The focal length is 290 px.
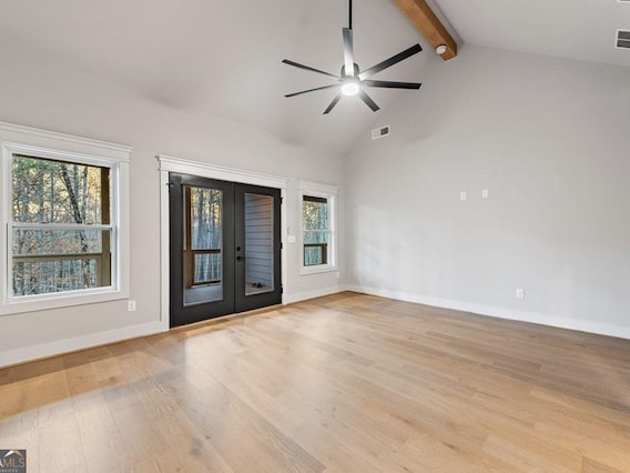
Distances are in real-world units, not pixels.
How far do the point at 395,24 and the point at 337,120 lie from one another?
1.77 meters

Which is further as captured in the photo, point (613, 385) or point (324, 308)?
point (324, 308)

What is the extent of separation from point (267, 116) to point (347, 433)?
4.57 meters

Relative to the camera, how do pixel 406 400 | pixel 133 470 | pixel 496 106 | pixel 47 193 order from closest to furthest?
pixel 133 470, pixel 406 400, pixel 47 193, pixel 496 106

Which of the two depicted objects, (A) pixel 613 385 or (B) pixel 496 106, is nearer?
(A) pixel 613 385

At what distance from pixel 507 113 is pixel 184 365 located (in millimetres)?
5616

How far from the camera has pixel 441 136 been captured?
5.22 meters

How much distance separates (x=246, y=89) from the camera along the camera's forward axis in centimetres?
426

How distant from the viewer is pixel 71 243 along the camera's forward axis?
11.0 feet

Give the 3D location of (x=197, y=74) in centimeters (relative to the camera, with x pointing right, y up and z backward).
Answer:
(-156, 216, -381)

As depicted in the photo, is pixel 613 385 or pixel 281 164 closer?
pixel 613 385

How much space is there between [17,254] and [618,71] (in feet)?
24.4

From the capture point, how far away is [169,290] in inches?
155

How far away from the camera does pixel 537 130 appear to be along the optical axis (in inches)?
168

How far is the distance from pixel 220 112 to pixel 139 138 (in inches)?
50.2

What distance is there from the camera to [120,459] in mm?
1643

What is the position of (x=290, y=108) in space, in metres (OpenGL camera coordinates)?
(-0.43, 2.20, -4.92)

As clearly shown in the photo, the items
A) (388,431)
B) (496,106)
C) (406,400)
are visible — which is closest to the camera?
(388,431)

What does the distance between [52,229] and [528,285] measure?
632 centimetres

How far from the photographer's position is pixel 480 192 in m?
4.81

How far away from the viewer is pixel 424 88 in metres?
5.44

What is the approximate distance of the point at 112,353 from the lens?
314cm

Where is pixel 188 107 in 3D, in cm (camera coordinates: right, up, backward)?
(-185, 188, -415)
